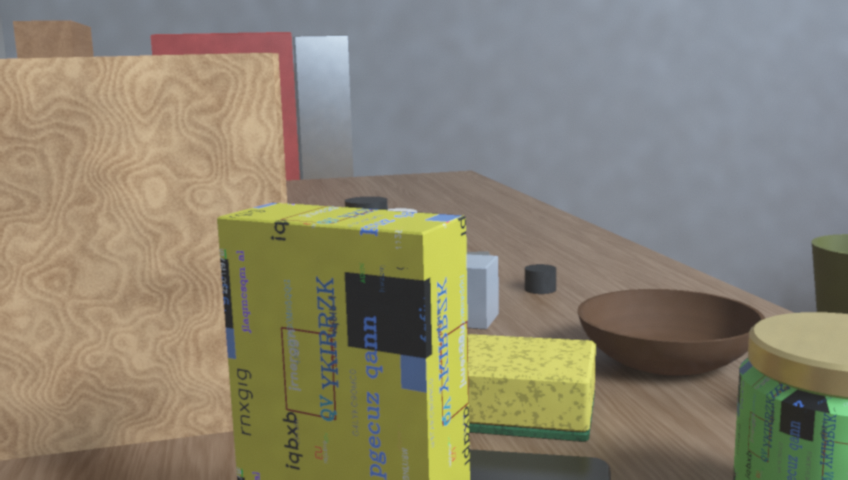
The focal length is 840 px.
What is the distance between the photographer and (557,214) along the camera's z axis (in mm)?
1238

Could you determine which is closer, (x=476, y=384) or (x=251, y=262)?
(x=251, y=262)

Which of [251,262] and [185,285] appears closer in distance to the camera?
[251,262]

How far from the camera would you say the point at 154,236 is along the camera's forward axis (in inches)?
19.63

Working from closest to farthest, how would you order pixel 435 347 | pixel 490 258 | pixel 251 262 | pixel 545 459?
pixel 435 347 < pixel 251 262 < pixel 545 459 < pixel 490 258

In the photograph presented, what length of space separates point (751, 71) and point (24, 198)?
358.4 centimetres

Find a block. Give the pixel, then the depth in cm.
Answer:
(52, 39), 58.4 cm

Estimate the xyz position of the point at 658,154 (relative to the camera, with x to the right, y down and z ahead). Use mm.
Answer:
(1048, -382, 3772)

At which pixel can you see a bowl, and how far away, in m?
[669,323], 0.680 m

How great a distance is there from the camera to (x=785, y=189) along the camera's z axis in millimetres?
3658

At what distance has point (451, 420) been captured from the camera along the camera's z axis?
0.342 meters

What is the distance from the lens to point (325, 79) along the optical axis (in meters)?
3.599

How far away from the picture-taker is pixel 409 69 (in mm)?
4000

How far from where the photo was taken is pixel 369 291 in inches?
12.73

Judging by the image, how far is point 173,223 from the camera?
0.500m

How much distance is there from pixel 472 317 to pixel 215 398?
0.261 m

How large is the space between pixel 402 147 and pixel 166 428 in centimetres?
361.2

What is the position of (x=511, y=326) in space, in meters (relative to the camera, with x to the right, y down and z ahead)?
(0.075, 0.075, 0.728)

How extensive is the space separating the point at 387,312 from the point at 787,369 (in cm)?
17.7
